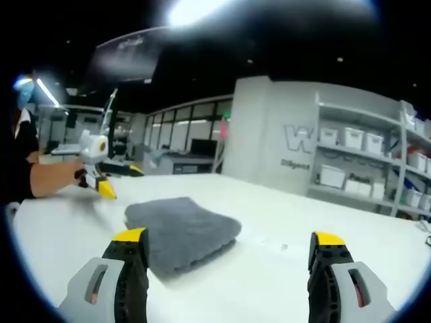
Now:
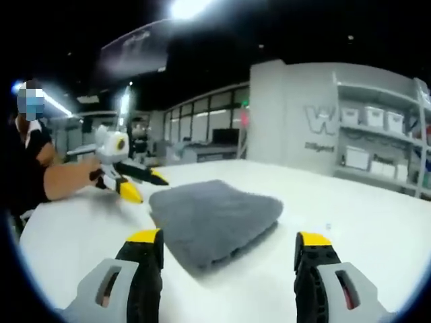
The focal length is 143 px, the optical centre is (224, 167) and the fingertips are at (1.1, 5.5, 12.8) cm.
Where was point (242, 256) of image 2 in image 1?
[200, 268]
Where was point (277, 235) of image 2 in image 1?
[233, 252]
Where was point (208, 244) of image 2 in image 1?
[174, 254]
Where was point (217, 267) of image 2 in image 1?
[179, 274]
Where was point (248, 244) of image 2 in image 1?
[205, 258]
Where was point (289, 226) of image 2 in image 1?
[247, 243]
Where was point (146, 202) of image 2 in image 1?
[120, 212]
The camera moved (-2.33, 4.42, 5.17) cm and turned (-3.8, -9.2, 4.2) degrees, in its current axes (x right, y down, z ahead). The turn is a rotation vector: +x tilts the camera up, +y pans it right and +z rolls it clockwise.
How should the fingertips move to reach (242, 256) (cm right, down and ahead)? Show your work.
Match in image 1: (200, 268)
Lens distortion: too large to triangulate
Depth ≈ 16.5 cm
Right of the camera ≈ 2.5 cm
Down from the camera ≈ 12.1 cm
Offset = (right, down, depth) − fingertips = (2.5, 12.1, 16.5) − (1.1, 5.5, 12.8) = (1.4, 6.6, 3.7) cm
Between the fingers? no
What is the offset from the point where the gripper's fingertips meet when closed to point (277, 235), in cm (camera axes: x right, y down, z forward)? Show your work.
Match in image 1: (233, 252)
Lens distortion: too large to triangulate
Depth ≈ 20.8 cm
Right of the camera ≈ 8.9 cm
Down from the camera ≈ 11.4 cm
Offset = (right, down, depth) − fingertips = (8.9, 11.4, 20.8) − (1.1, 5.5, 12.8) = (7.8, 5.9, 8.0) cm
Between the fingers? no
